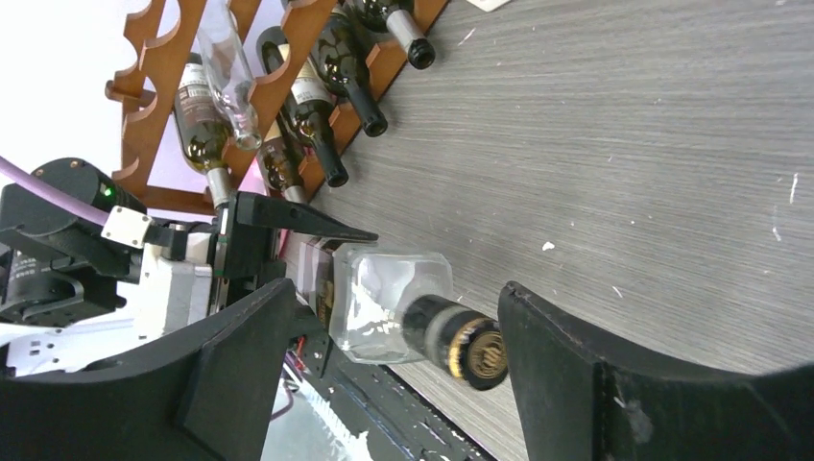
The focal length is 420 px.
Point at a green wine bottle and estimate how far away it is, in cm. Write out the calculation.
Pixel: (340, 55)
Endpoints: (323, 81), (367, 67)
Size in pixels = √((367 - 323)² + (81 - 67)²) = 46 px
Real size ≈ 6.0 cm
Distance = focal length × real size / size in pixels = 420 × 6.0 / 46 = 54.8 cm
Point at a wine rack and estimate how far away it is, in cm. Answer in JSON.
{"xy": [162, 50], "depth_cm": 39.7}
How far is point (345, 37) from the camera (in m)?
0.518
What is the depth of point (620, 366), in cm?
7.1
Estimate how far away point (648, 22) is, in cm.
29.7
